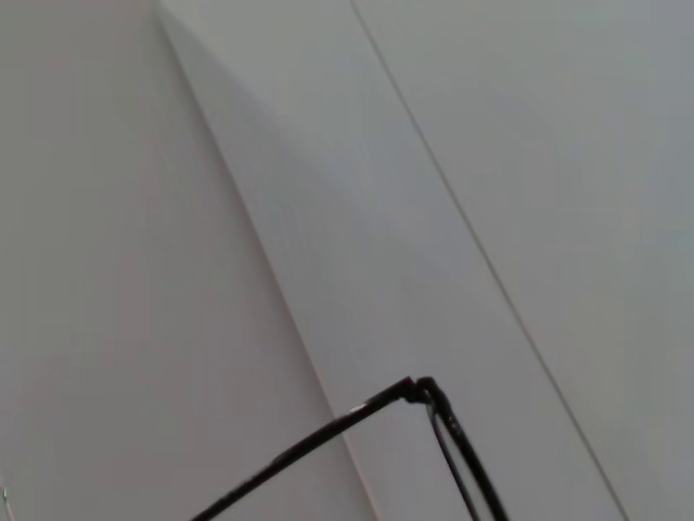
the surface at (326, 356) camera depth (inches):
26.3
range to the surface at (628, 310) (inches):
16.6
the surface at (306, 281) vs the surface at (673, 302) closest:
surface at (673, 302)
the surface at (656, 170) camera distance (inches):
15.5
the surface at (78, 332) range from camera (inches):
24.8
the surface at (107, 56) depth (from camera) (inches):
28.5
